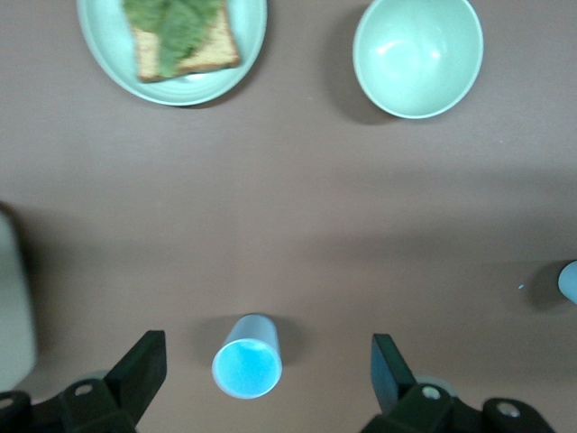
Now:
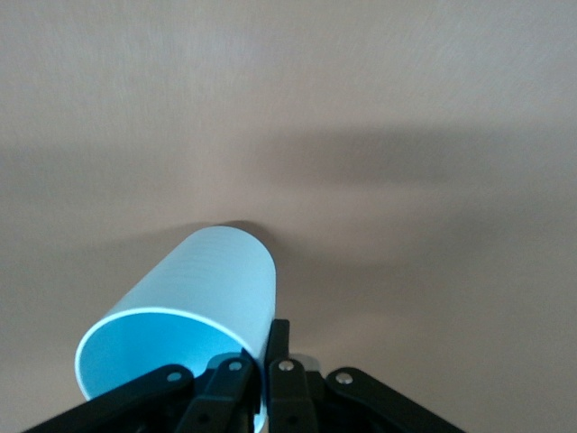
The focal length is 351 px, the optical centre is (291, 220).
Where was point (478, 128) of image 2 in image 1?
[358, 271]
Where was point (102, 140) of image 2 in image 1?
[202, 274]
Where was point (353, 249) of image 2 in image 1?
[307, 321]
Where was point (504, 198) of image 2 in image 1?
[374, 299]
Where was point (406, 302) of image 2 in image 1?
[333, 346]
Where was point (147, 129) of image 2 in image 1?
[221, 271]
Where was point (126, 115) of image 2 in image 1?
[213, 265]
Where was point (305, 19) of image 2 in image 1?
[285, 232]
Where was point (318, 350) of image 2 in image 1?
[293, 369]
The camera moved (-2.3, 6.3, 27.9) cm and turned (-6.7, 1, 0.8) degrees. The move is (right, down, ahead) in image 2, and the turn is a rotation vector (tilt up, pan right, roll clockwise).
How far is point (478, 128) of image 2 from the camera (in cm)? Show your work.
Match in image 1: (358, 271)
Lens distortion: small
Without the rotation = (358, 271) rotated by (6.7, -1, -0.8) degrees = (351, 229)
Shift in x = 351 - 478 = -127 px
Pixels from centre = 351 - 291 = 60 px
Depth = (focal length * move right - pixels from centre * move ahead) / shift = (351 * (-2.3) - 60 * 27.9) / (-127) = (-807.3 - 1674) / (-127) = -2481.3 / (-127) = 19.5 cm
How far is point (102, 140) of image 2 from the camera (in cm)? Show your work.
Match in image 1: (202, 274)
Lens distortion: small
Without the rotation = (202, 274) rotated by (6.7, -1, -0.8) degrees = (197, 234)
Shift in x = 197 - 102 = 95 px
Pixels from centre = 197 - 291 = -94 px
Depth = (focal length * move right - pixels from centre * move ahead) / shift = (351 * (-2.3) - (-94) * 27.9) / 95 = (-807.3 - (-2622.6)) / 95 = 1815.3 / 95 = 19.1 cm
